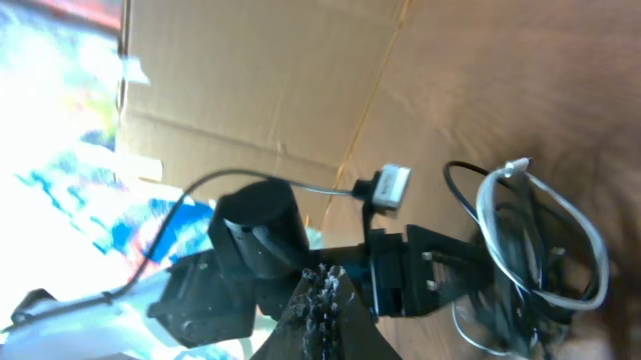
Prompt: The surface at 383,112 and the surface at 15,263: distance? Use inches. Roughly is fine.
Response: ~48 in

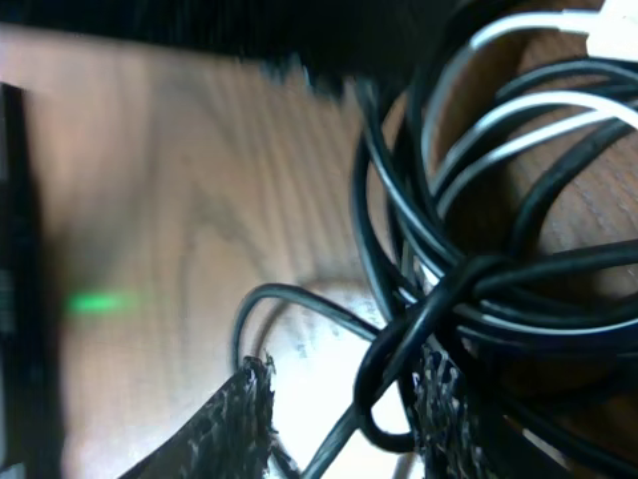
Prompt: The surface at 242,418 and the surface at 548,24: distance? Use inches. Roughly is fine.
Response: ~5 in

